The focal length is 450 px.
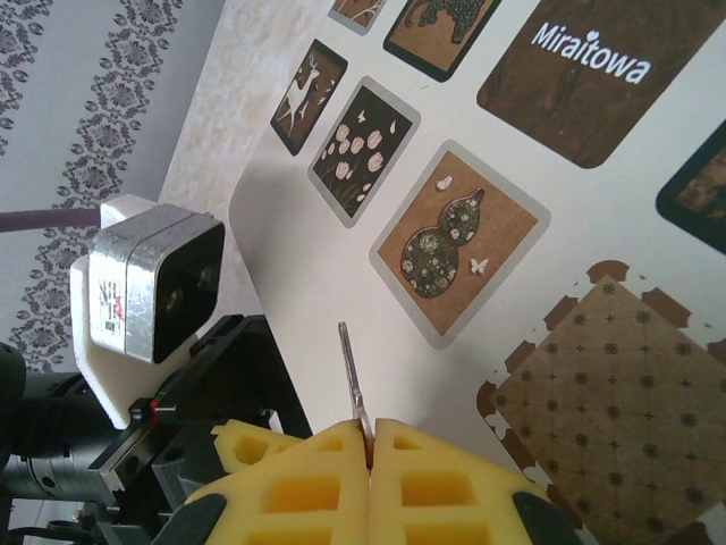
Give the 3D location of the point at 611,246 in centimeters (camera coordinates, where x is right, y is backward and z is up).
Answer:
(4.3, -7.6, 0.5)

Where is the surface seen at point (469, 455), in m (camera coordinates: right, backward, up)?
(0.018, -0.075, -0.030)

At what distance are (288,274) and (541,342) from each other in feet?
0.304

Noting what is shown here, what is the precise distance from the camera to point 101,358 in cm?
14.8

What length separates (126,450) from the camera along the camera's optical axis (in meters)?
0.145

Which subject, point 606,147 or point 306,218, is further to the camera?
point 306,218

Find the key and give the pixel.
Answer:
(349, 369)

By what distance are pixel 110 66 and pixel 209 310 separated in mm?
584

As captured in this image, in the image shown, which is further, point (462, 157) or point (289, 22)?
point (289, 22)

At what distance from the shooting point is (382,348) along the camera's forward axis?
11.2 centimetres

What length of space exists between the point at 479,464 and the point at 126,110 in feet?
2.278

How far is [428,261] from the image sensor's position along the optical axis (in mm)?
107

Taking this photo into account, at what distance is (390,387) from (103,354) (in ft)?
0.336

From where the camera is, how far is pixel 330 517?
0.059 m

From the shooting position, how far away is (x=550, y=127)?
90 mm

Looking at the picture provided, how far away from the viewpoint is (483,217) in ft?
0.320

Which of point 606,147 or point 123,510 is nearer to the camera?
point 606,147

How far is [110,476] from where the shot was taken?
13.8 cm
